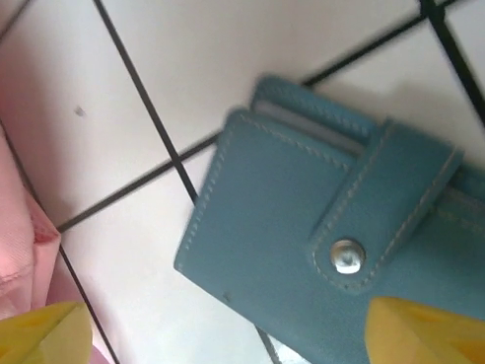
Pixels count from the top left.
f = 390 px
(1) Tell me which way, left or right, the TCP should go for the wallet at (337, 251).
Solution: right
(2) Along the viewing direction, how far away is the wallet at (337, 251)?
Solution: approx. 11.2 cm
(3) In the eye-in-hand camera, how far vertically is the wallet at (337, 251) from the gripper's approach line?
Solution: 0.3 cm up
